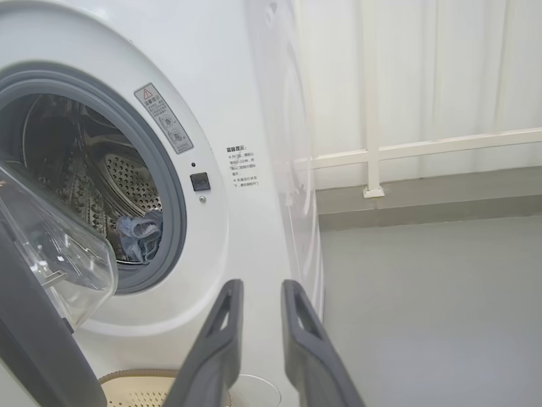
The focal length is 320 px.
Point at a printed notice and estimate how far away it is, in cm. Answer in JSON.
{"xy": [150, 98], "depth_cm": 35.4}
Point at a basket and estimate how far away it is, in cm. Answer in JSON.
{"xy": [136, 388], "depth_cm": 57.3}
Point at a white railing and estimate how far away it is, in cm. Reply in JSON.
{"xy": [375, 150], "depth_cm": 104.1}
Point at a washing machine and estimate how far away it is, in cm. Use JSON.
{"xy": [171, 70], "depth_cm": 32.1}
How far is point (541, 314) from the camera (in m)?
0.64
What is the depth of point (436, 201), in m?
1.01
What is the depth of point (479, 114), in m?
0.96
